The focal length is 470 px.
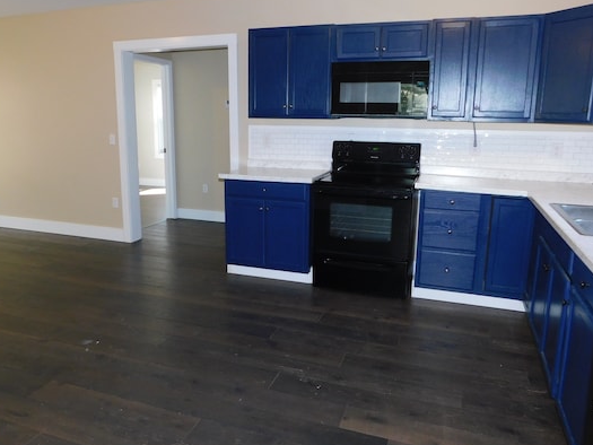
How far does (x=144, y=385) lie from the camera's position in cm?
247

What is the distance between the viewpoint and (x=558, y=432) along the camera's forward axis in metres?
2.20

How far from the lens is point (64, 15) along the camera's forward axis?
491cm

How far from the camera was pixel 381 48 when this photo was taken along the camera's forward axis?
370cm

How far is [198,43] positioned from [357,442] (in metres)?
3.71

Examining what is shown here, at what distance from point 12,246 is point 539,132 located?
5179mm

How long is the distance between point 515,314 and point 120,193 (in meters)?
4.01

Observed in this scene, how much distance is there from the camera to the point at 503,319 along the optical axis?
134 inches

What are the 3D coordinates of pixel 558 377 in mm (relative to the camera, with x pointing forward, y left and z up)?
(2262, -1210, -717)

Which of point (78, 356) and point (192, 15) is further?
point (192, 15)

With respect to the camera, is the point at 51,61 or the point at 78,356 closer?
the point at 78,356

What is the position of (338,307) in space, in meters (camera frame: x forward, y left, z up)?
(3.53, -0.31, -0.63)

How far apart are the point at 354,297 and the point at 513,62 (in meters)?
2.10

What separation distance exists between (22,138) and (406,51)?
4503 mm

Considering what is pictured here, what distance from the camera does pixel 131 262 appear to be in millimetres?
4489

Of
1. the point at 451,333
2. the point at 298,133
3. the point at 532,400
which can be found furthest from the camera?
the point at 298,133

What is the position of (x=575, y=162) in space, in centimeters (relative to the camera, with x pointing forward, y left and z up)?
(365, -210, 46)

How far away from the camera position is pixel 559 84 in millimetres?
3297

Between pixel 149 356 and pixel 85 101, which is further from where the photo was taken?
pixel 85 101

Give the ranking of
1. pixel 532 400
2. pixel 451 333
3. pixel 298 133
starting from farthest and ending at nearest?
pixel 298 133 → pixel 451 333 → pixel 532 400

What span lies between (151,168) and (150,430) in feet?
24.2

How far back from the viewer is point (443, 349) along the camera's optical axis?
9.67 ft

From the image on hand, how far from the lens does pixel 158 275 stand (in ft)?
13.6
